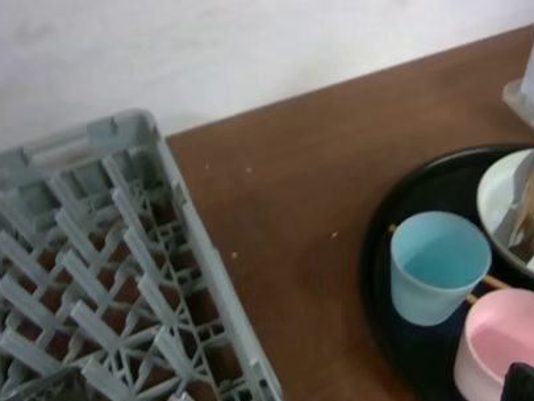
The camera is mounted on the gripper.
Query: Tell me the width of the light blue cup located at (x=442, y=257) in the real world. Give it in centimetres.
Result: 7.5 cm.
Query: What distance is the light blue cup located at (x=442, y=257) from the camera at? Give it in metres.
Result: 0.380 m.
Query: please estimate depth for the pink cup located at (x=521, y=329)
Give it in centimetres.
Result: 32.4 cm.
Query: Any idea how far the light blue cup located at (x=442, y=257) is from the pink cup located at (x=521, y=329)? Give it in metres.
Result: 0.087 m.
